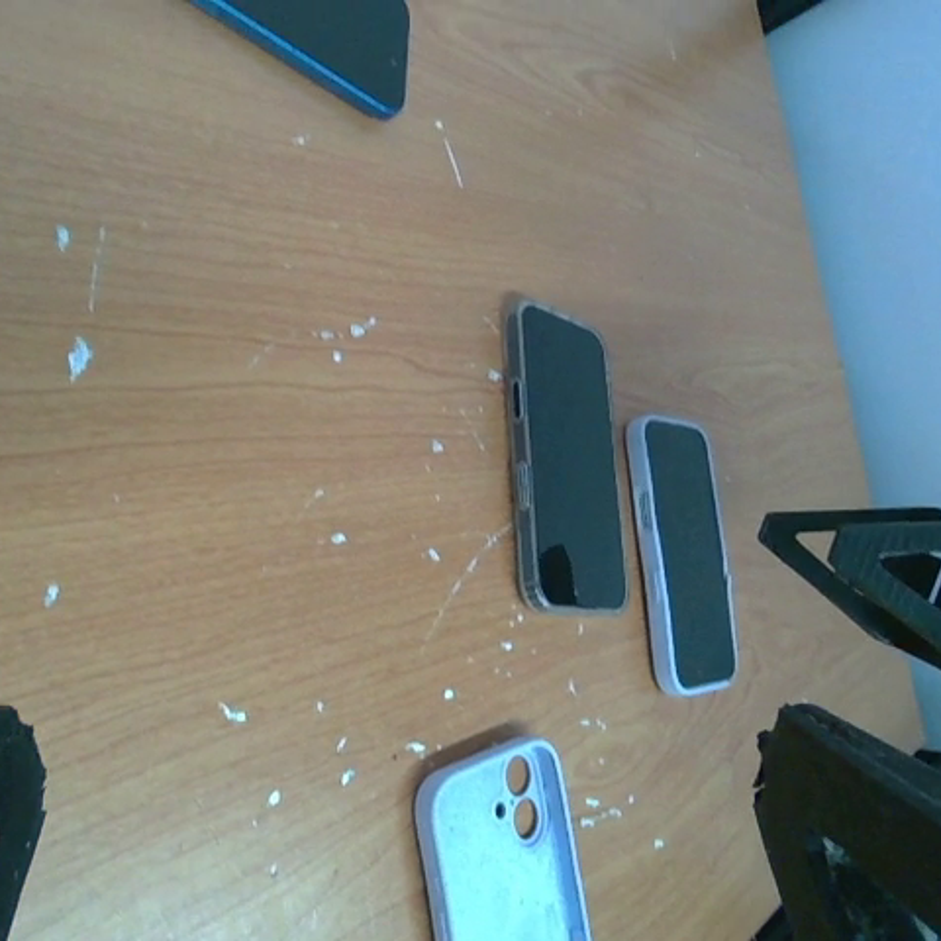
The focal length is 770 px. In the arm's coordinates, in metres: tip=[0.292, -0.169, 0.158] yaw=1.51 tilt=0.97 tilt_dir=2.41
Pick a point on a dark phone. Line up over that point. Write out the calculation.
Dark phone: pixel (347, 44)
Where the gripper would land: (22, 718)
Gap right in the picture ≈ 0.092 m
Gap up in the picture ≈ 0.270 m
Picture right, in the arm's axes = (cos(yaw), sin(yaw)) = (cos(1.51), sin(1.51)) = (0.061, 0.998)
Picture up, in the arm's axes = (-sin(yaw), cos(yaw)) = (-0.998, 0.061)
Move = gap right · picture right + gap up · picture up = 0.092 · (0.061, 0.998) + 0.270 · (-0.998, 0.061) = (-0.264, 0.108) m
New position = tip + move = (0.292, -0.169) + (-0.264, 0.108) = (0.028, -0.061) m
Length of the move = √((-0.264)² + 0.108²) = 0.285 m
Already lined up (within 0.02 m)? 0.285 ≥ 0.02, so no
